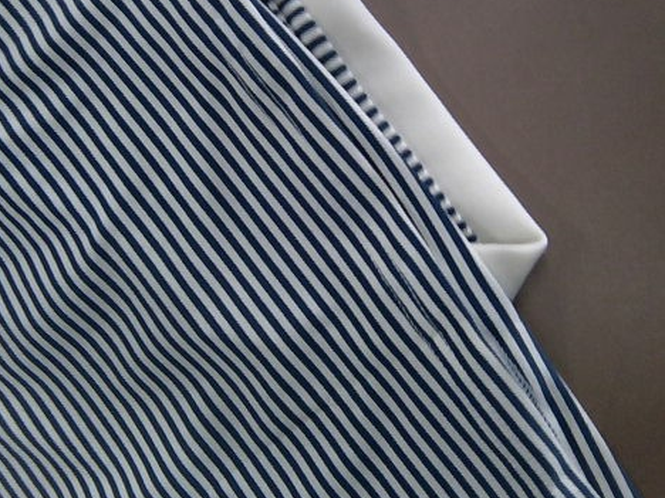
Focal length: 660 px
**Question:** please estimate depth for pixel column 354, row 21
**Answer:** 23.9 centimetres.

**Question:** What's the range from the camera to pixel column 533, row 378?
**Answer:** 24.6 centimetres.

**Question:** I need the actual distance from pixel column 333, row 328 to pixel column 77, row 166, not the on-screen one.
**Answer:** 11.9 centimetres.

**Question:** Is pixel column 169, row 231 less than 60 centimetres out from the lens?
**Answer:** Yes.

